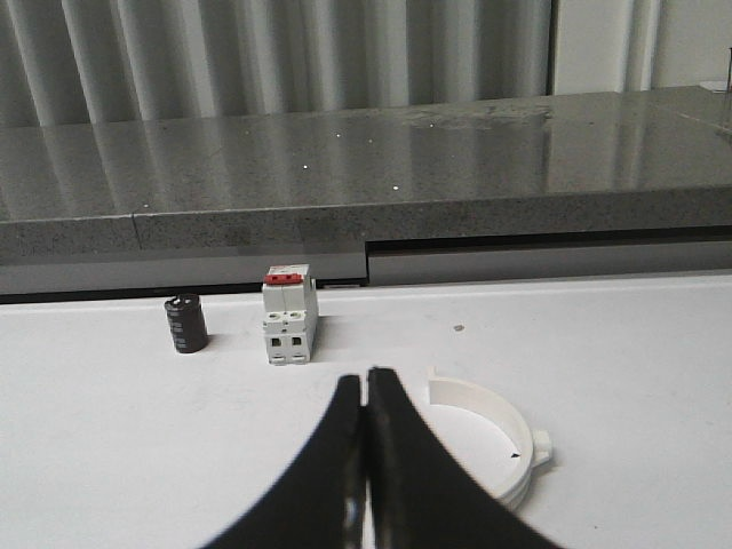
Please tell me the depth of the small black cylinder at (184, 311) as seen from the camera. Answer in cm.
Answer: 48.7 centimetres
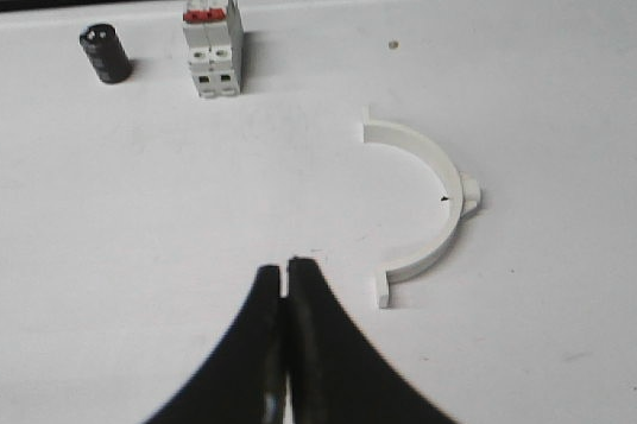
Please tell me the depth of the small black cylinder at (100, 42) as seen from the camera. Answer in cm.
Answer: 47.4 centimetres
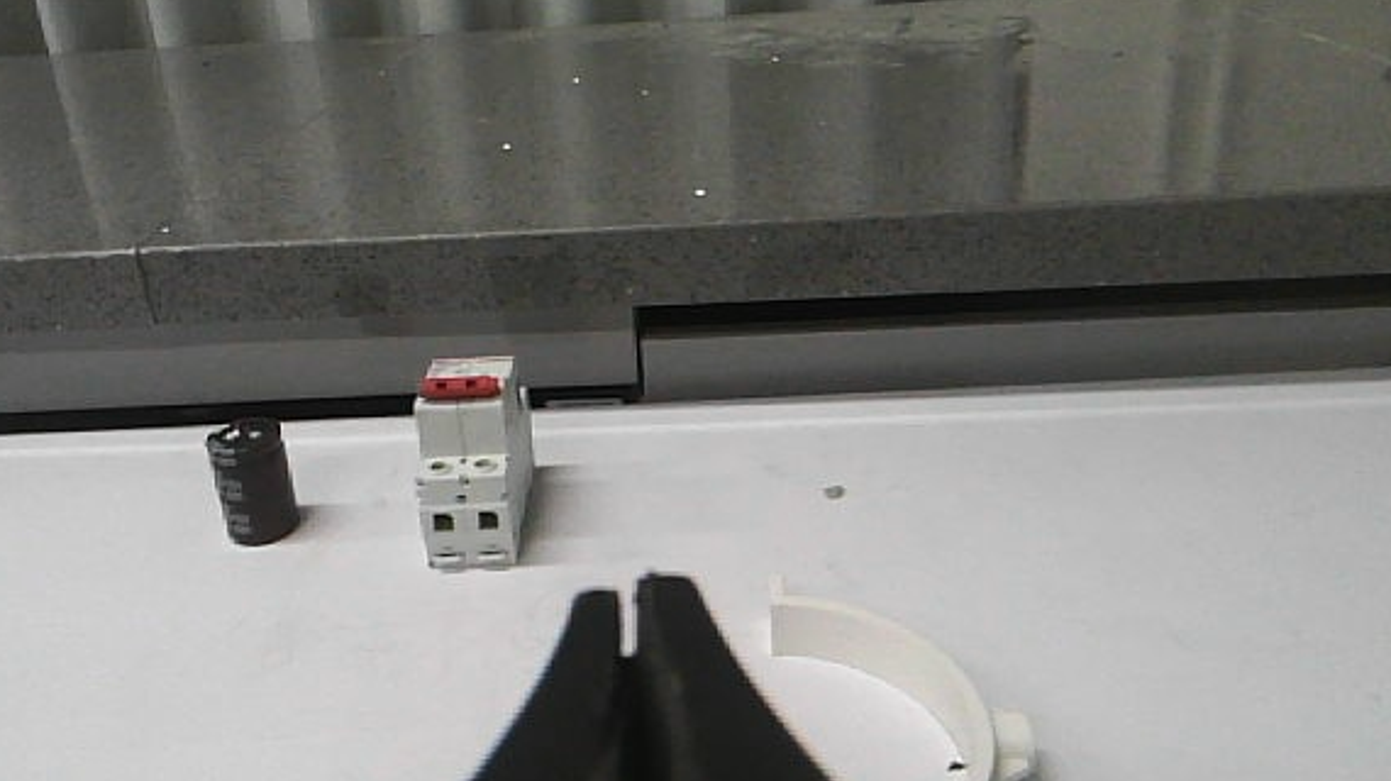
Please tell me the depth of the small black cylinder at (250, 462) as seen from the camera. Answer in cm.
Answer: 48.7 centimetres
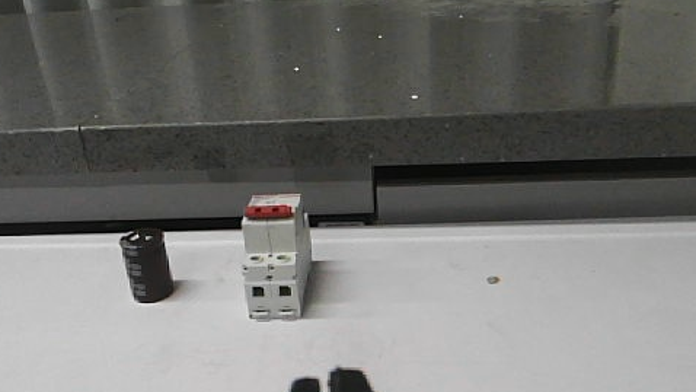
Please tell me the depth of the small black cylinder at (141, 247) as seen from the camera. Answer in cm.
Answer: 48.8 centimetres
